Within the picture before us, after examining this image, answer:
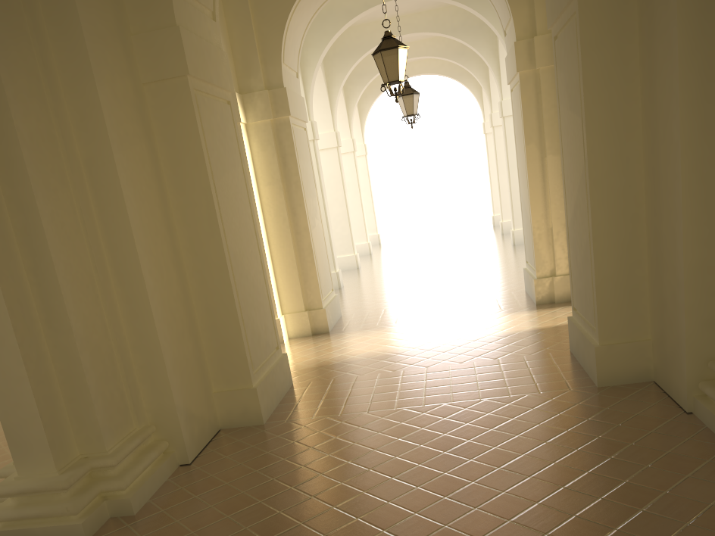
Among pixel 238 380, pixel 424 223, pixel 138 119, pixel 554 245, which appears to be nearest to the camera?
pixel 138 119

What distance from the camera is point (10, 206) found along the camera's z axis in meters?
5.23

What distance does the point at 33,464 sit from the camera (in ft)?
16.9

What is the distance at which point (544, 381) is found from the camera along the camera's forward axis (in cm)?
700

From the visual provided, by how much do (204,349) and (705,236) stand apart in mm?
4841

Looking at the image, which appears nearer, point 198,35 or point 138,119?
point 138,119

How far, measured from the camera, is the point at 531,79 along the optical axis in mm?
10652

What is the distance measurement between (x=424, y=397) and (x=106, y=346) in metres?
3.30

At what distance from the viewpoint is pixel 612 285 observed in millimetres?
6487

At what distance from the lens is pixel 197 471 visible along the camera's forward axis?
19.6 feet

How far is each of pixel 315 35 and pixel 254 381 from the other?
11008 mm

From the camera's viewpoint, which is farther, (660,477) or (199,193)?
(199,193)

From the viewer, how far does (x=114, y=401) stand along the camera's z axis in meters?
5.72

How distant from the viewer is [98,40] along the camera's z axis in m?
6.02

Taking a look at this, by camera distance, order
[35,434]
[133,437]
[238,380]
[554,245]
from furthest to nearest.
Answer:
[554,245]
[238,380]
[133,437]
[35,434]

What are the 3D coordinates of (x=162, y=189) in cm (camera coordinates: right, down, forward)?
(-193, -76, 676)

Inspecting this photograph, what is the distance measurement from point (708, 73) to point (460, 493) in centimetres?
363

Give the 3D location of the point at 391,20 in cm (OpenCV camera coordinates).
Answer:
(94, -668, 1956)

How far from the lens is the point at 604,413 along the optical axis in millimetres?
5854

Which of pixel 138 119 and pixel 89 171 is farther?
pixel 138 119

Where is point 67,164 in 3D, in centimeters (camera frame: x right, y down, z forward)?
(-242, -84, 572)

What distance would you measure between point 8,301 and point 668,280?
212 inches

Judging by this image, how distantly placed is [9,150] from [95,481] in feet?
8.78
